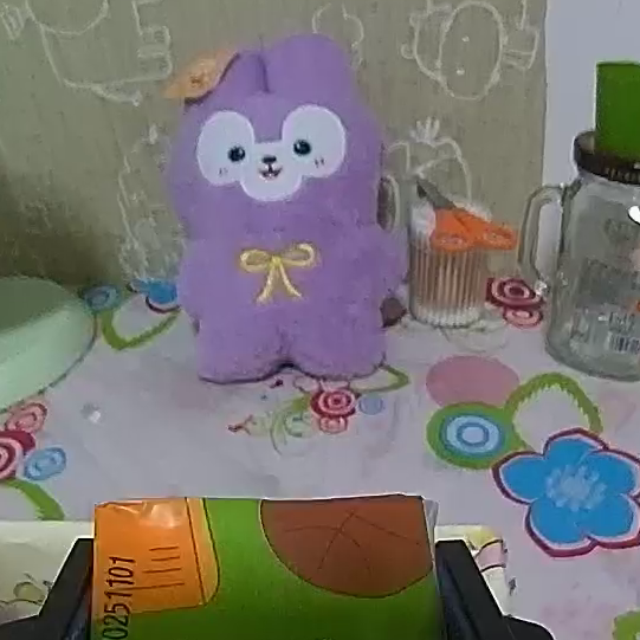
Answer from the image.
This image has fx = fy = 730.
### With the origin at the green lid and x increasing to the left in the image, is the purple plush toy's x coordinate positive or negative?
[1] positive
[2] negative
[1] positive

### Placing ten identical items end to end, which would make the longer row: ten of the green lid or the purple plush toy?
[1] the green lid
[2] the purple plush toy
[2] the purple plush toy

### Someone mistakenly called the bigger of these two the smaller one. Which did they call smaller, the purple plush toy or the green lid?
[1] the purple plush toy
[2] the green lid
[1] the purple plush toy

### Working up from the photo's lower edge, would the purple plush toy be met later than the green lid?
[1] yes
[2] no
[2] no

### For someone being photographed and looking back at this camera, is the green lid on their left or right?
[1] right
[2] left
[2] left

